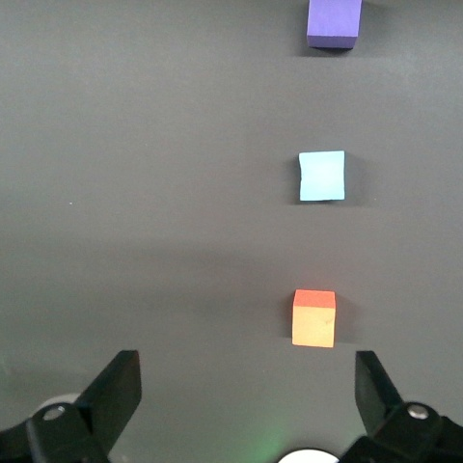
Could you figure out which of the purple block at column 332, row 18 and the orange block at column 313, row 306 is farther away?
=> the orange block
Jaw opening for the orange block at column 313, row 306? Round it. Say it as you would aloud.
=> six centimetres
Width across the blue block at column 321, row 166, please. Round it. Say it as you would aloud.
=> six centimetres
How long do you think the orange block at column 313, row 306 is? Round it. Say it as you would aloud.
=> eight centimetres
